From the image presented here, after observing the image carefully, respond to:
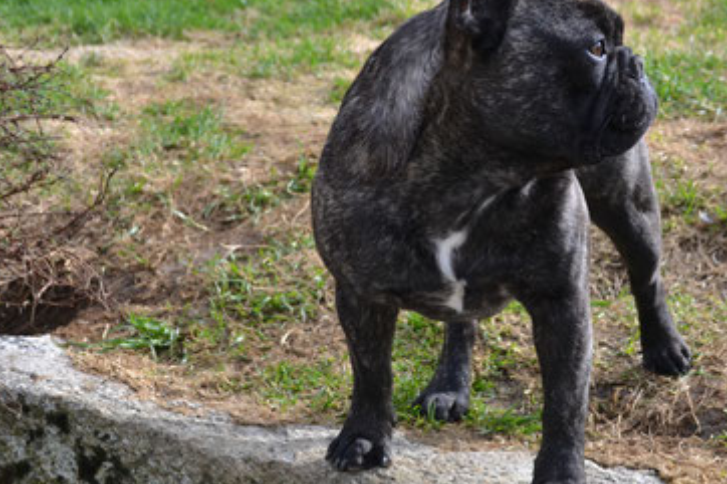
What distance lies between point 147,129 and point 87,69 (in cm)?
129

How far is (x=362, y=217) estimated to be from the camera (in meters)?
3.31

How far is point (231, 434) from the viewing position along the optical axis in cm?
411

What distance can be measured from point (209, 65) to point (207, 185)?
6.23 ft

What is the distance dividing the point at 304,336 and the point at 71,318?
1.20 metres

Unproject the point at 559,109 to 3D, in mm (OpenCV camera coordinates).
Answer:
(510, -345, 2969)

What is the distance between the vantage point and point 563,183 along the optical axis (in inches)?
132

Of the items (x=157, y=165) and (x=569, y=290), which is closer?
(x=569, y=290)

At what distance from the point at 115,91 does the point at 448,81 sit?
476 cm

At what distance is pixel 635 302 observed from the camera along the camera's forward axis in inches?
180

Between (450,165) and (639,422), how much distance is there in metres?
1.65

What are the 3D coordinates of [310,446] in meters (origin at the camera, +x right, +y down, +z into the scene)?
(-0.18, 0.70, 4.01)

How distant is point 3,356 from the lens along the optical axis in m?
4.67

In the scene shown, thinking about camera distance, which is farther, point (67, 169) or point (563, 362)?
point (67, 169)

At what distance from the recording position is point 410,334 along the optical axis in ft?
16.6

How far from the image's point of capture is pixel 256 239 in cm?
579

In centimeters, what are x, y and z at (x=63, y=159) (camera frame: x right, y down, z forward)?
(-151, -42, 594)

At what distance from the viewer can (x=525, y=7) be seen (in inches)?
117

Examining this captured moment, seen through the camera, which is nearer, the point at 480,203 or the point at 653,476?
the point at 480,203

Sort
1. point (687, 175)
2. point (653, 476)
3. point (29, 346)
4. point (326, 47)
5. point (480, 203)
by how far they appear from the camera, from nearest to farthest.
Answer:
point (480, 203), point (653, 476), point (29, 346), point (687, 175), point (326, 47)

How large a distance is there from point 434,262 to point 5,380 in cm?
199

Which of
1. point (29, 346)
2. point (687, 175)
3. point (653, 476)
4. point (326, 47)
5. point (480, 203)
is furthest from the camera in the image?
point (326, 47)

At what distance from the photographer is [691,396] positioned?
435 centimetres
